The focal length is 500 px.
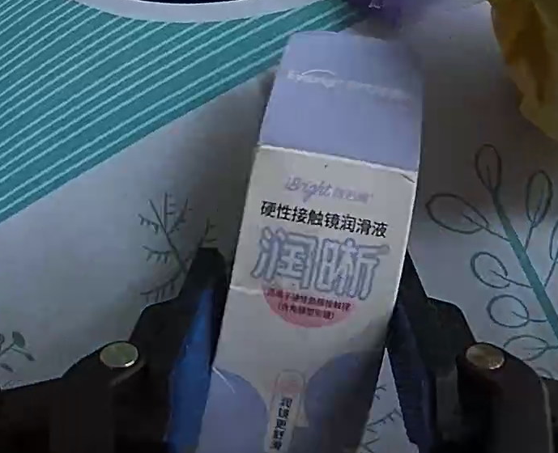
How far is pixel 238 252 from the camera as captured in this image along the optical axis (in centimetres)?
10.1

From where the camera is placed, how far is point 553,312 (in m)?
0.126

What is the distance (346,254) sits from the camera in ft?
0.326

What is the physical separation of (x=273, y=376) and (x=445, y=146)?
2.98 inches

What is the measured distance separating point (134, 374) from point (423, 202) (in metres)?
0.086

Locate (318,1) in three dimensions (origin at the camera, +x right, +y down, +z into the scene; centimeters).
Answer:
(1.1, -6.5, 13.3)

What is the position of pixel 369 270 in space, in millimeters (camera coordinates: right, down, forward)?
(18, 9, 99)

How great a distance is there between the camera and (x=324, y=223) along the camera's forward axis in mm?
100

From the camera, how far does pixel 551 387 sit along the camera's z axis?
7.7cm

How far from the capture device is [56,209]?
5.62 inches

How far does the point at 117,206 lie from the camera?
14.0 cm

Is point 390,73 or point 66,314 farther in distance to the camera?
point 66,314

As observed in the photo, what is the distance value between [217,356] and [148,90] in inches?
3.17

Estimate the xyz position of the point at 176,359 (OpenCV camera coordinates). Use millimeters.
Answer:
(-18, 24, 84)

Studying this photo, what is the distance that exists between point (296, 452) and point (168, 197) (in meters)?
0.077

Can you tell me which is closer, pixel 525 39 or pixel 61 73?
pixel 525 39

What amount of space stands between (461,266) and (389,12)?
0.073 m

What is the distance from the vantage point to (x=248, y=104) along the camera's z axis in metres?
0.136

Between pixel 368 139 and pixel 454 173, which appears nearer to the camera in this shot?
pixel 368 139

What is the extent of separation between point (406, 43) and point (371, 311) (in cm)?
7.7

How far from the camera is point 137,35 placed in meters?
0.140
